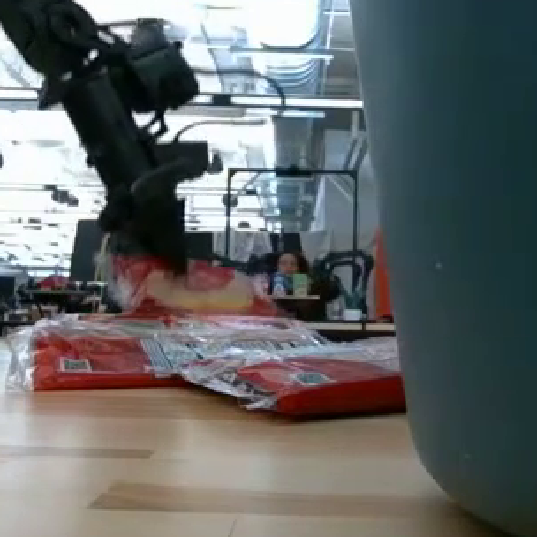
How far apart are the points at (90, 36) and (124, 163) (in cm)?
11.9
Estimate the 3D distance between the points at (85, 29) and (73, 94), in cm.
6.0
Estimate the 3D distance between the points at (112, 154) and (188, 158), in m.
0.088
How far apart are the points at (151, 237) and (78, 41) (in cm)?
19.0
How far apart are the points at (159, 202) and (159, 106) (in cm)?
11.0
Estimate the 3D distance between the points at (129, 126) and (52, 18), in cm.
11.2
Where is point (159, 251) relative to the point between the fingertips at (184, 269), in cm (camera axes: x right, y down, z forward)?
-2.2, -1.8, -1.6
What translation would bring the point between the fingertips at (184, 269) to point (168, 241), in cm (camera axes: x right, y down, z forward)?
-1.2, -2.9, -2.0
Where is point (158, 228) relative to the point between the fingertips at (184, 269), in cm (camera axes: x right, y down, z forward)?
-2.1, -4.1, -2.4
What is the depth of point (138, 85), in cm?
57.5
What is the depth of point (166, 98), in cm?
59.5
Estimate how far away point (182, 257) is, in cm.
59.0
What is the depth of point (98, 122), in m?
0.545
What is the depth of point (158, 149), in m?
0.568
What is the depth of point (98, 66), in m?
0.576
